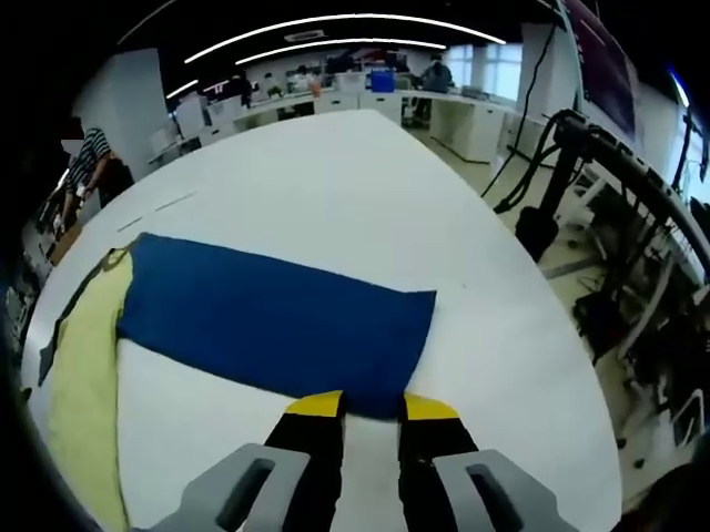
camera to the spot at (314, 214) distance pls
I need it in centimetres.
26.8 centimeters, roughly.
Which of the two, the blue sleeve at (277, 327) or the spot at (382, 164), is further from the camera?
It's the spot at (382, 164).
Which of the spot at (280, 361) or the spot at (435, 183) is the shorter distance from the camera?
The nearer one is the spot at (280, 361).
Can you see whether the spot at (229, 116) or the spot at (457, 294) is farther from the camera?
The spot at (229, 116) is further.
